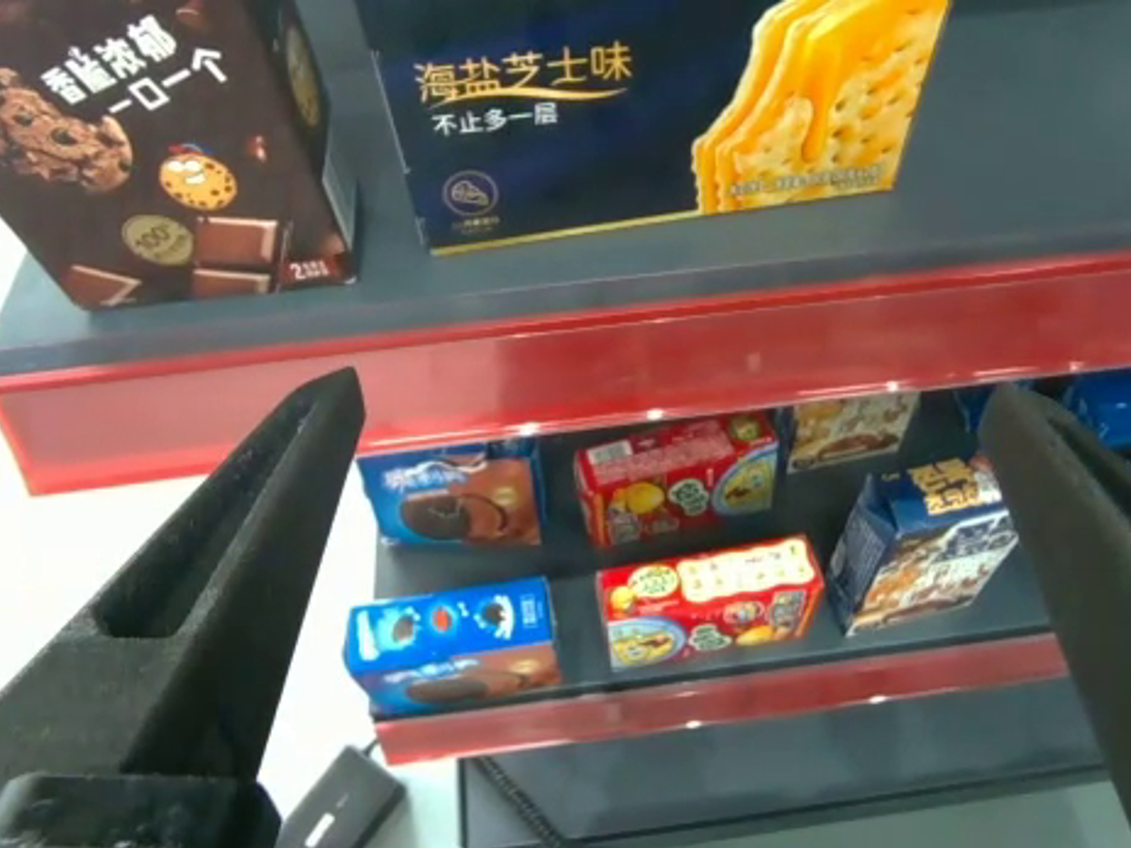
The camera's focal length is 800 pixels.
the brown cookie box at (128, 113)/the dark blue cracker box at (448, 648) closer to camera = brown cookie box
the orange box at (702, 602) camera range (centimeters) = 50.2
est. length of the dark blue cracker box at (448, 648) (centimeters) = 12.6
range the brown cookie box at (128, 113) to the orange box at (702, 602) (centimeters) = 40.0
